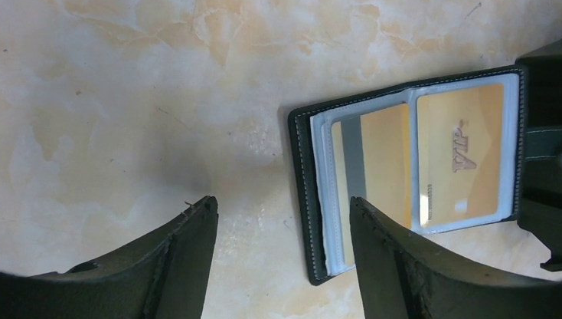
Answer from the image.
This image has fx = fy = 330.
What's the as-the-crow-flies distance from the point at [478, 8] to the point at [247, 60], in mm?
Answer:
164 millimetres.
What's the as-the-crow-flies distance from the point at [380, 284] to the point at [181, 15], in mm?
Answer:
128 millimetres.
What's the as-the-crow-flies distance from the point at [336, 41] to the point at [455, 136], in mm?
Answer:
96 millimetres.
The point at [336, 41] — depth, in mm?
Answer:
172 millimetres.
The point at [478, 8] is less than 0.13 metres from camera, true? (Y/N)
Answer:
N.
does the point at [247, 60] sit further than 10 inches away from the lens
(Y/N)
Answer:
N.
